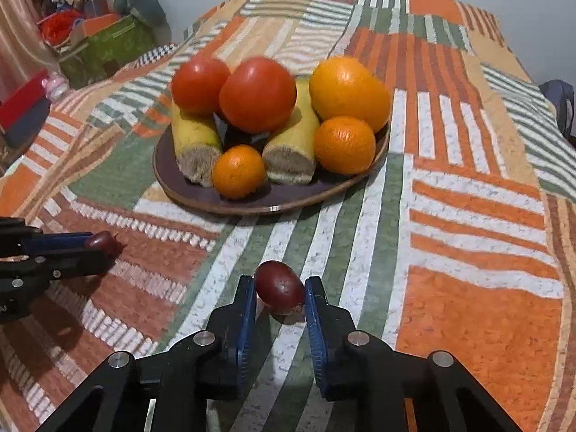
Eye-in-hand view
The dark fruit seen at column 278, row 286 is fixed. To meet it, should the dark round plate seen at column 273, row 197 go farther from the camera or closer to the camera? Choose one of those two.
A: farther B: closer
B
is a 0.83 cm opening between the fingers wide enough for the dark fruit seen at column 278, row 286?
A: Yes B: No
B
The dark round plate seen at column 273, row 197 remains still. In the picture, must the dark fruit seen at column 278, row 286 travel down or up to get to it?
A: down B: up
B
